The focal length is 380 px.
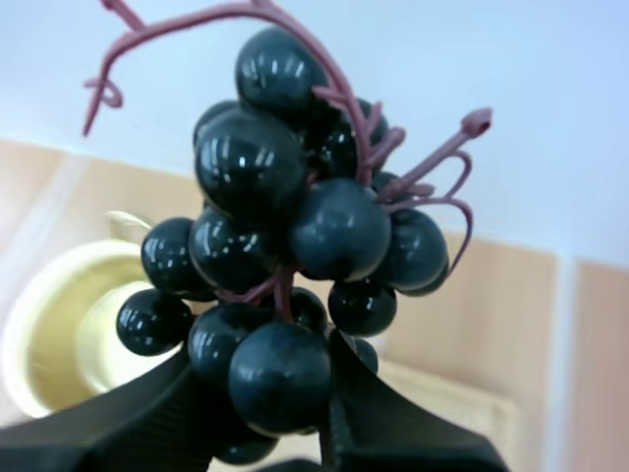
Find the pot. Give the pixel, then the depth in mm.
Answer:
(69,334), 343 mm

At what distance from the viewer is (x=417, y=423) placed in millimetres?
59

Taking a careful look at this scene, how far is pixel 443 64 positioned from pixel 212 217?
0.189 metres

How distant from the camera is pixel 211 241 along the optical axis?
85 millimetres

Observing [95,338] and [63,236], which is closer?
[95,338]

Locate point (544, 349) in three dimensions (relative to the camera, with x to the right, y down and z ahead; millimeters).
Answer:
(205, 99, 339)

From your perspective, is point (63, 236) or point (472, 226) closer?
point (472, 226)

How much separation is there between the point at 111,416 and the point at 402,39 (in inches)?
8.70

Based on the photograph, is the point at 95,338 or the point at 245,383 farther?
the point at 95,338

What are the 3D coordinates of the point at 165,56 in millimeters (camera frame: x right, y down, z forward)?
(-114, -139, 286)

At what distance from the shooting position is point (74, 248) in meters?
0.471

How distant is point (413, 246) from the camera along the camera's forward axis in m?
0.094

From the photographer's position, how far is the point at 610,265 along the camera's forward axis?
35.9cm

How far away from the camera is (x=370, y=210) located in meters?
0.085

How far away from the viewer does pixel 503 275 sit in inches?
14.64

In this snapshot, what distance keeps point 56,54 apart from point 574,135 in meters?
0.409

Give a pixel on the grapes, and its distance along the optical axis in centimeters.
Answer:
(285, 285), 9.7 centimeters

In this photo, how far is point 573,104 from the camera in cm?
21.5

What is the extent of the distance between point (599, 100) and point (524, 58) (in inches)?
1.99
